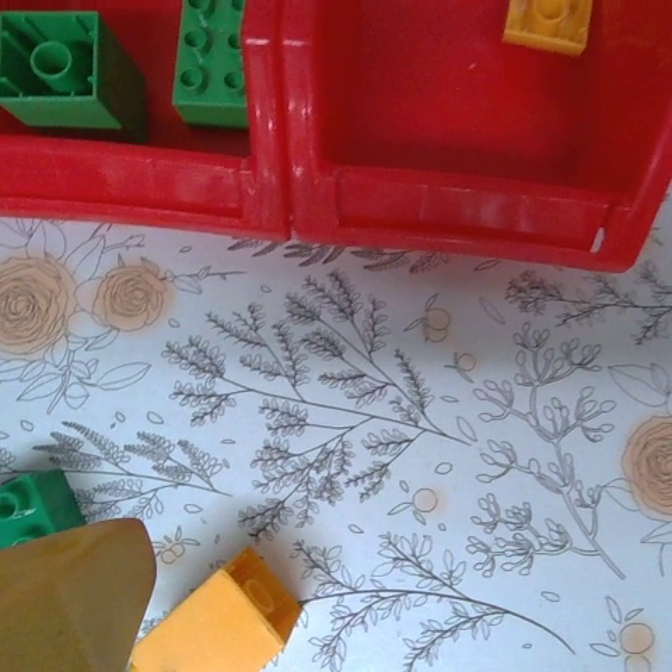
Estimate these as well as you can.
Input: Which way should the green lego at (67, 76) slide to reach the nearer side edge of the photo, right or left?
Output: left
Input: Seen from the camera, to align the gripper with the green lego at (67, 76), should I move the gripper left or right?
Output: left
Input: For someone facing the lens head-on, which arm, left or right, could reach the orange lego at (233, 626) without crossing their body?
Output: right
Input: As the wrist camera sees it, which direction, left or right, brings the gripper toward contact with the orange lego at (233, 626)?
Output: left
